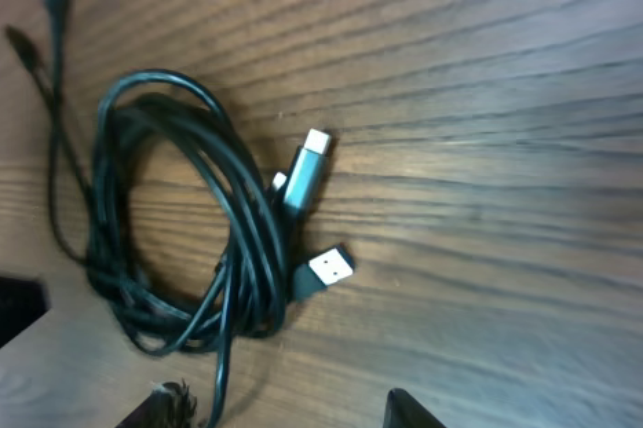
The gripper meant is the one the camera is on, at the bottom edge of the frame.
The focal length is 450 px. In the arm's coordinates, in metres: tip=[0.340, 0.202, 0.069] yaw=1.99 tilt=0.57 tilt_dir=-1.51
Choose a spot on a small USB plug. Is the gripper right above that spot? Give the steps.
Small USB plug: pixel (328, 267)
Going straight down, the gripper lands at: (403, 301)
Error right in the picture: about -0.028 m
Error up in the picture: about 0.009 m
Picture right, in the arm's axes = (cos(yaw), sin(yaw)) = (cos(1.99), sin(1.99)) = (-0.407, 0.913)
Picture up, in the arm's axes = (-sin(yaw), cos(yaw)) = (-0.913, -0.407)
Move = error right * picture right + error up * picture up = -0.028 * (-0.407, 0.913) + 0.009 * (-0.913, -0.407) = (0.003, -0.029) m
New position = tip + move = (0.340, 0.202) + (0.003, -0.029) = (0.343, 0.173) m
Distance to move = sqrt(0.003^2 + (-0.029)^2) = 0.029 m
Lined up (within 0.02 m)? 0.029 >= 0.02, so no
